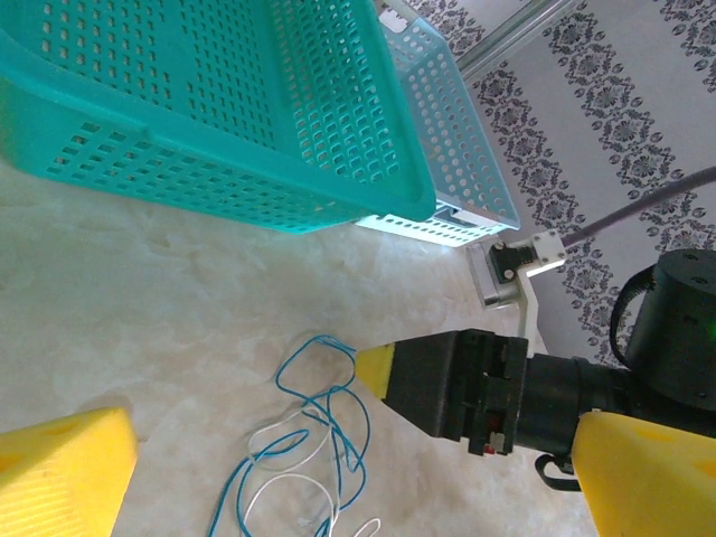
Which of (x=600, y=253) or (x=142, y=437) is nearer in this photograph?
(x=142, y=437)

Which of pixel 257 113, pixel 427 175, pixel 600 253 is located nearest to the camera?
pixel 427 175

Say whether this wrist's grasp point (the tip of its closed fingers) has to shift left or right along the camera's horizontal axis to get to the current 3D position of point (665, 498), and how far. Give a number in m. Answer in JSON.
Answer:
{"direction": "right", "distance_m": 0.049}

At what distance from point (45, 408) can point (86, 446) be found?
0.465ft

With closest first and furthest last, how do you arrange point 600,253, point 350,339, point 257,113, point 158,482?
point 158,482, point 350,339, point 257,113, point 600,253

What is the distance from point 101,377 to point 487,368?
0.197 meters

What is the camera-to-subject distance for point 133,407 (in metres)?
0.215

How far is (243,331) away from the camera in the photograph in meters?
0.277

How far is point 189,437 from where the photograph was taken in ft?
0.747

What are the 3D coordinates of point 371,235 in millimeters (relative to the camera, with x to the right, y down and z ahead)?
(21, -35, 425)

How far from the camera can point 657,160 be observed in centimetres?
60.8

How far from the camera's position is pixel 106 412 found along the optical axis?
0.087m

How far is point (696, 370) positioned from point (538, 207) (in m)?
0.556

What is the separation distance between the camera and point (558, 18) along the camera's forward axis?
2.258 ft

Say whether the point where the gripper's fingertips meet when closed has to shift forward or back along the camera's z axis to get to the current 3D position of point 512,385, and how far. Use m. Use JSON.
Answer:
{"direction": "forward", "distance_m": 0.133}

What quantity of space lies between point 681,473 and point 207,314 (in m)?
0.240

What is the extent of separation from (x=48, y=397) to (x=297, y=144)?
0.259 metres

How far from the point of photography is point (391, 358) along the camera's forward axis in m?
0.253

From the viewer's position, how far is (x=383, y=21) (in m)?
0.534

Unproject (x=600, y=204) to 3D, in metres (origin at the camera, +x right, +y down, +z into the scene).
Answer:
(0.375, -0.102, 0.656)

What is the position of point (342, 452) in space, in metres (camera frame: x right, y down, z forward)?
(-0.005, 0.121, 0.295)

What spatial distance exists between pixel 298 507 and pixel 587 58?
73.2 cm

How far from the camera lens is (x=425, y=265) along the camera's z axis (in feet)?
1.559

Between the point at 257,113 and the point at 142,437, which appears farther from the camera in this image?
the point at 257,113

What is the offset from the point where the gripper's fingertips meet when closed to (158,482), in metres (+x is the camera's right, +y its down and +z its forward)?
(-0.093, 0.066, 0.115)

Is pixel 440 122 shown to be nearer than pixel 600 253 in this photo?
Yes

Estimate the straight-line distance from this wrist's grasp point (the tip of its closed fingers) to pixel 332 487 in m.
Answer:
0.211
